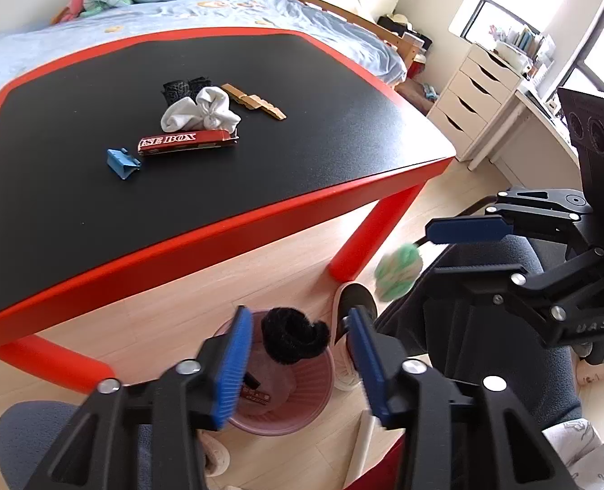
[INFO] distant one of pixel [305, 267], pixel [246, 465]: pixel [305, 267]
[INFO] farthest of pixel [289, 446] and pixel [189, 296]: pixel [189, 296]
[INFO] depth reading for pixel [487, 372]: 20.3 centimetres
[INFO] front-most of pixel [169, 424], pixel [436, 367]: pixel [169, 424]
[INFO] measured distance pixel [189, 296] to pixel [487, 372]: 61.6 centimetres
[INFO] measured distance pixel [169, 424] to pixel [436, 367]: 34.2 centimetres
